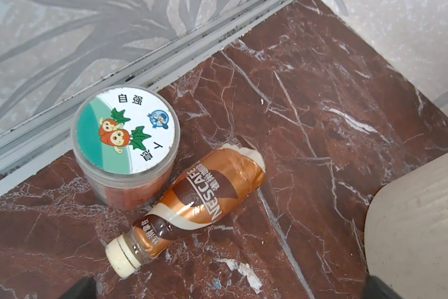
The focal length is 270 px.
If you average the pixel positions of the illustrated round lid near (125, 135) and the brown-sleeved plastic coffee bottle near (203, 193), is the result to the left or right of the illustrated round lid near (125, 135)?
Right.
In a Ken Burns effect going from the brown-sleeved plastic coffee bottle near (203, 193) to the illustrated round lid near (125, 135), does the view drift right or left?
Left.
